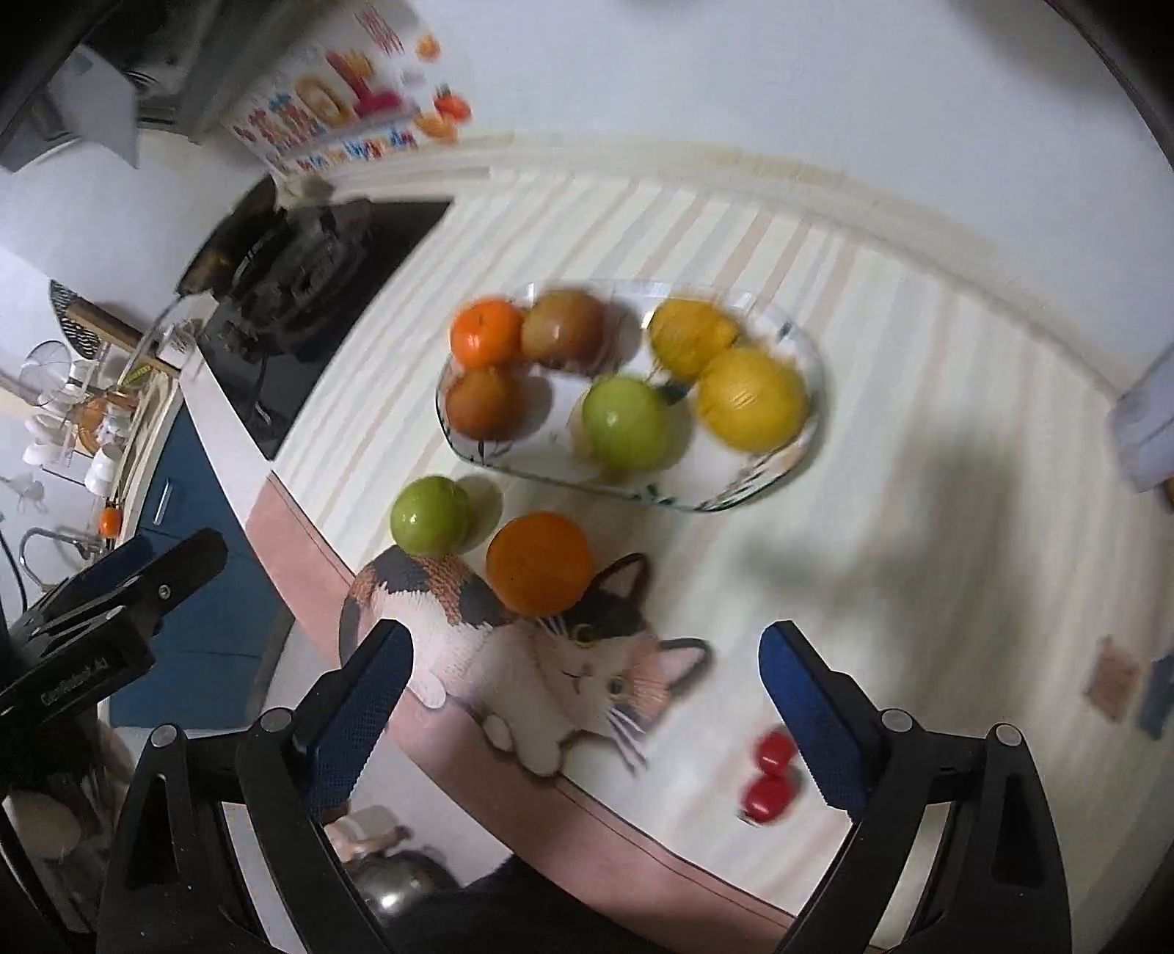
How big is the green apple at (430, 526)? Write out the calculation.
Physical size ≈ 5.5 cm
Edges: (430, 475), (430, 556)
Size in pixels = 556 - 475 = 81 px
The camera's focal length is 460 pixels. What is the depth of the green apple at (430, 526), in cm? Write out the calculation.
Depth = focal length × physical size / size in pixels = 460 × 5.5 / 81 = 31.2 cm
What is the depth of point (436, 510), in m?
0.289
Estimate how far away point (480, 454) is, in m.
0.315
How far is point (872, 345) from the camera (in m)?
0.264
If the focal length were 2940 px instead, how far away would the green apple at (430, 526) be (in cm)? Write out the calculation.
Depth = focal length × physical size / size in pixels = 2940 × 5.5 / 81 = 199.6 cm
